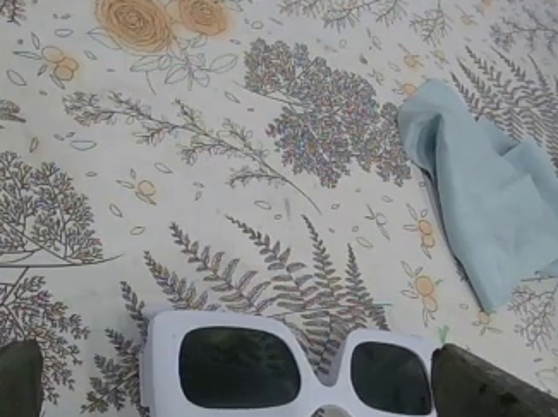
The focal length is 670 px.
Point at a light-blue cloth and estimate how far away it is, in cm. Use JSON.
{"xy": [510, 220], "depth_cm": 39.5}
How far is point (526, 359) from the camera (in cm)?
37.0
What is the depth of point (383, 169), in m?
0.371
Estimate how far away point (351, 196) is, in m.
0.351
